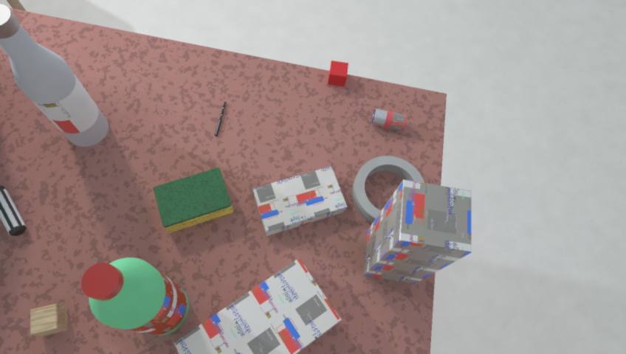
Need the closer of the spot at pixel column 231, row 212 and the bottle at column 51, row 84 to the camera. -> The bottle at column 51, row 84 is the nearer one.
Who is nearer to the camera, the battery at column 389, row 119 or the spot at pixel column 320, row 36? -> The battery at column 389, row 119 is closer to the camera.
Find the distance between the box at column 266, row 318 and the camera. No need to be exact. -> 0.52m.
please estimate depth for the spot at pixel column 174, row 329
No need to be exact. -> Around 0.53m.
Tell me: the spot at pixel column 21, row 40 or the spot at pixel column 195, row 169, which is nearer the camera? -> Closer: the spot at pixel column 21, row 40
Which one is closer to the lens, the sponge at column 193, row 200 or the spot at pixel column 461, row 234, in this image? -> The spot at pixel column 461, row 234 sits closer.
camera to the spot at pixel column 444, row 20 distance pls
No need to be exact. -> Maybe 1.70m.
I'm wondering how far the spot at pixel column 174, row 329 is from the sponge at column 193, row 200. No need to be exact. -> The distance is about 0.16m.
